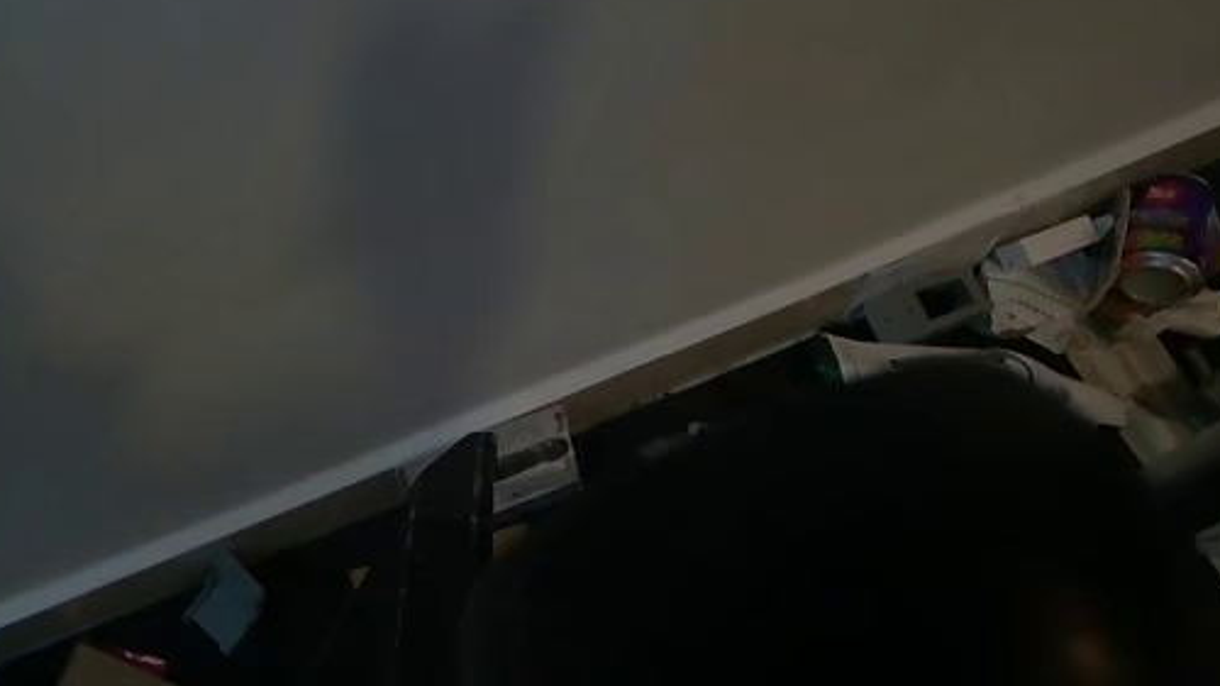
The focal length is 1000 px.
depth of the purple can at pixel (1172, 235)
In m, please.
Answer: Around 0.699m.
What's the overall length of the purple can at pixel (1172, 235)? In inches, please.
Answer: Around 3.8in.
